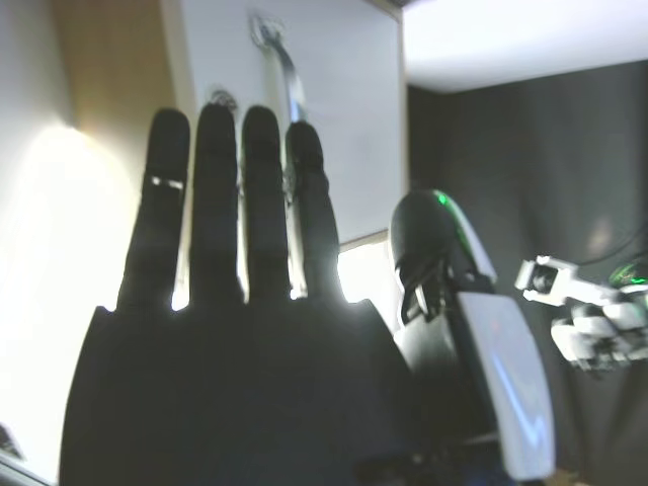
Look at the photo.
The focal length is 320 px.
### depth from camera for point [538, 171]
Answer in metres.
Approximately 0.713 m

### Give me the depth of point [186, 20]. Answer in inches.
Approximately 7.8 in

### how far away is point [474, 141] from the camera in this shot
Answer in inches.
Approximately 30.8 in

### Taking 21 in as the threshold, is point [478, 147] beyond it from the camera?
Yes

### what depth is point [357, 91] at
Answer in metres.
Approximately 0.337 m

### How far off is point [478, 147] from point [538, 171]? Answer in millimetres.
Approximately 147 mm

